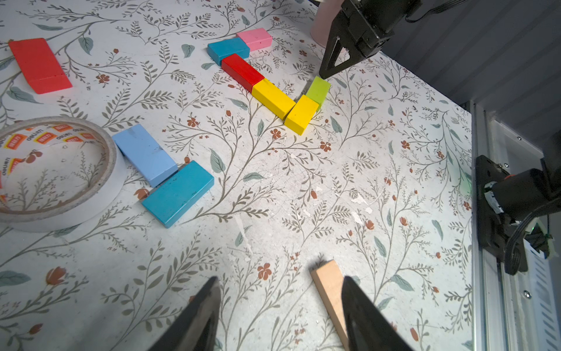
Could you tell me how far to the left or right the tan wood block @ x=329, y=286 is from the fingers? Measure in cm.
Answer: Probably 4.7 cm right.
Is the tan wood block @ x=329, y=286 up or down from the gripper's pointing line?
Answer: The gripper should go down.
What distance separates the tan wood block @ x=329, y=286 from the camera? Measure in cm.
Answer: Looks like 18.6 cm.
